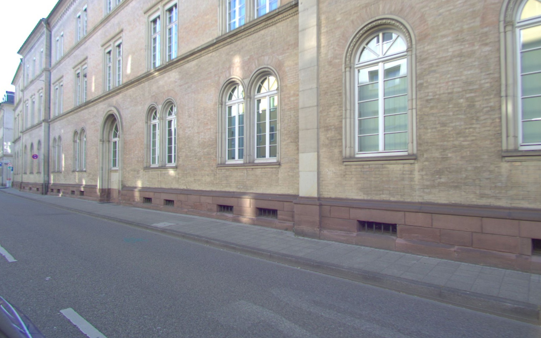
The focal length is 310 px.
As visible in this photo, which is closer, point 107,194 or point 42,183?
point 107,194

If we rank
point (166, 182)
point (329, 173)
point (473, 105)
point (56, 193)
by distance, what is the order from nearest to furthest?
point (473, 105) → point (329, 173) → point (166, 182) → point (56, 193)

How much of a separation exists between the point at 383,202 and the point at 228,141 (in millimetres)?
5762

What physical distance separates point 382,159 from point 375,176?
406 millimetres

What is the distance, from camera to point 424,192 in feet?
19.0

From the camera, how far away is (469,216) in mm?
5241

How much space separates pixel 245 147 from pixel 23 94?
3369 cm

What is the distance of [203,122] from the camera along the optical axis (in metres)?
11.1

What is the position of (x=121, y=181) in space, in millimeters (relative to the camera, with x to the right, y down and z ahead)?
(-7448, 585, 15568)

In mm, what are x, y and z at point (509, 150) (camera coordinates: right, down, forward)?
(3814, -282, 5004)

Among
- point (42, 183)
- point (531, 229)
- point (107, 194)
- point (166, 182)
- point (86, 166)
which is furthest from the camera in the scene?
point (42, 183)

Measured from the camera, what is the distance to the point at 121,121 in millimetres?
15756

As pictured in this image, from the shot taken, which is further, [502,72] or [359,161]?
[359,161]

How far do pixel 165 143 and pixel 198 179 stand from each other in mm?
3026

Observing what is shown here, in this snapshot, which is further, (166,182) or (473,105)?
(166,182)

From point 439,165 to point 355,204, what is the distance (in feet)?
5.85

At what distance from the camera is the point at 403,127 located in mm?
6781

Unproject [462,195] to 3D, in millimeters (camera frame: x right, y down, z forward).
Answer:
(3287, 438, 5373)

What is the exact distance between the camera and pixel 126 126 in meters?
15.4

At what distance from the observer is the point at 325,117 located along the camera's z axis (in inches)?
285

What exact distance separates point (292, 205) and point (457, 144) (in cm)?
405

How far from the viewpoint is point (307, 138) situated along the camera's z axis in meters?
7.49

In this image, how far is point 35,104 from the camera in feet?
92.2
